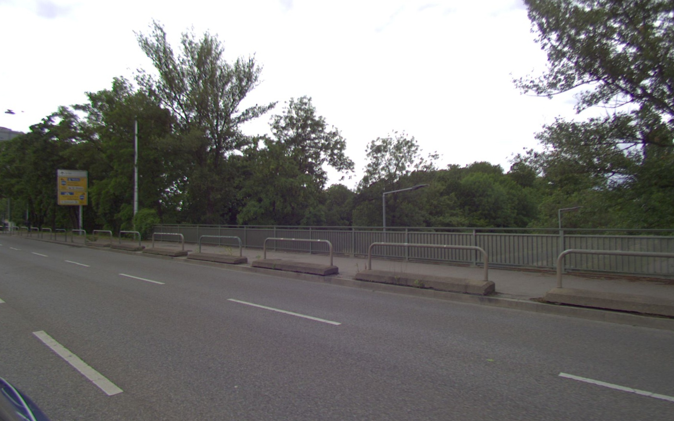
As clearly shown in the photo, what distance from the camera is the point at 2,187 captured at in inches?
1898

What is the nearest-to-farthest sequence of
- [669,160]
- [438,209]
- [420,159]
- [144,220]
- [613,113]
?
[613,113], [669,160], [144,220], [420,159], [438,209]

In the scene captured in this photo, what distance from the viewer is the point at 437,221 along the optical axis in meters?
51.1

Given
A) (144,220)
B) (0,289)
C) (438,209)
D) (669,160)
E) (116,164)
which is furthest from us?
(438,209)

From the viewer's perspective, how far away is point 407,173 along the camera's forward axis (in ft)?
123

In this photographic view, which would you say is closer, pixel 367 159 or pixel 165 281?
pixel 165 281

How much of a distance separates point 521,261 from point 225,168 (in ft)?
86.4

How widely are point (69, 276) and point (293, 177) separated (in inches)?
829

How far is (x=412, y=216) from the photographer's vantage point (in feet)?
122

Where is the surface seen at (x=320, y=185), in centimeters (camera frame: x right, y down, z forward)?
(-142, -206, 3292)

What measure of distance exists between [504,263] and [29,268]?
1656 centimetres

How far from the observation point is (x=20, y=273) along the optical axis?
41.7 ft

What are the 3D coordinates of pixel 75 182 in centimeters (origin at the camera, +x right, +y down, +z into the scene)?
(-2492, -259, 3686)

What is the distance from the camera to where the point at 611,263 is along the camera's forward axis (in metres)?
10.1

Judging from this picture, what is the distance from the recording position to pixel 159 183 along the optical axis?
31.7 meters

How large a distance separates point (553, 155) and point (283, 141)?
25.5m

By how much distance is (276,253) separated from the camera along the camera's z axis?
18.7 metres

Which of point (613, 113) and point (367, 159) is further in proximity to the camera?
point (367, 159)

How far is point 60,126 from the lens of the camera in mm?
32699

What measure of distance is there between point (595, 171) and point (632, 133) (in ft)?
8.76

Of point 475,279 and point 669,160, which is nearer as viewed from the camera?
point 475,279

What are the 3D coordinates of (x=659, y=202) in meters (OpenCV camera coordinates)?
(9.79, -0.22, 11.84)

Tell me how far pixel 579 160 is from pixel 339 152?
73.7 feet
